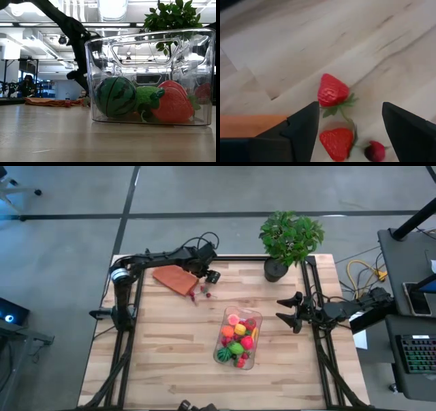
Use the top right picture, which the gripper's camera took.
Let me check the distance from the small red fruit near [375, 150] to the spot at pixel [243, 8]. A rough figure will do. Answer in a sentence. I'd say 20 cm.
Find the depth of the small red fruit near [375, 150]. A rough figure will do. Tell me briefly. Depth: 15 cm.
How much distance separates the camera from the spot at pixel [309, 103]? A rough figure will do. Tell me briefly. Close to 16 cm.
